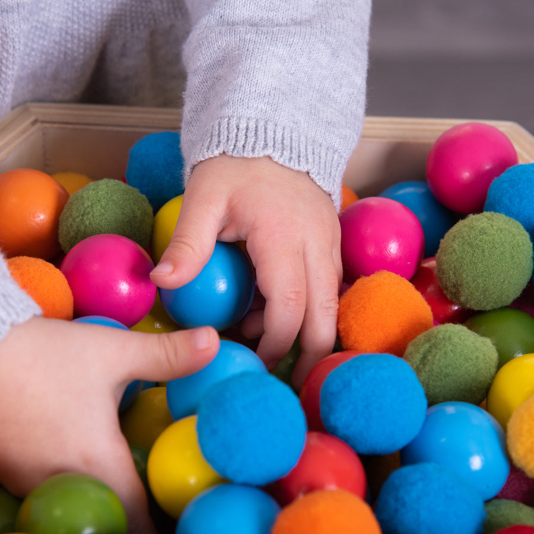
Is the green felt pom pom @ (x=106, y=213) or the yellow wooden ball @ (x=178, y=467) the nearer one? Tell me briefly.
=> Pretty sure it's the yellow wooden ball.
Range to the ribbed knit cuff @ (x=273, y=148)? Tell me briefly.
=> It's 0.395 m away.
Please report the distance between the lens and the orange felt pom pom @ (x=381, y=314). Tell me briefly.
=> Around 0.367 m.
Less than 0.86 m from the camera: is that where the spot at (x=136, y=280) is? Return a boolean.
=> True
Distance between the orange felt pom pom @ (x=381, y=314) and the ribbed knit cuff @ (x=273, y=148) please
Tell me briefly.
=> Somewhere around 0.092 m.
